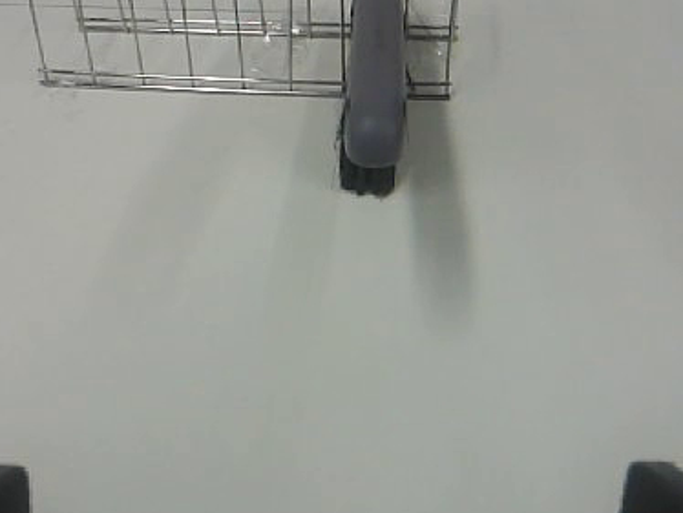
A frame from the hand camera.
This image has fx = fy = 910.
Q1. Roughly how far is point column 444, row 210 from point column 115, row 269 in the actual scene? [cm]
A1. Close to 20 cm.

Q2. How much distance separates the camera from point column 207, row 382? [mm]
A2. Maybe 460 mm.

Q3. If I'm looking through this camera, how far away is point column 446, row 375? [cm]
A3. The camera is 46 cm from point column 446, row 375.

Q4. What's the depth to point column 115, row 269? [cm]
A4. 52 cm, roughly.

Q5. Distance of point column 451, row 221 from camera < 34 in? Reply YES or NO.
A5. YES

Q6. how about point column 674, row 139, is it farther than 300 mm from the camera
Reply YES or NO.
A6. YES

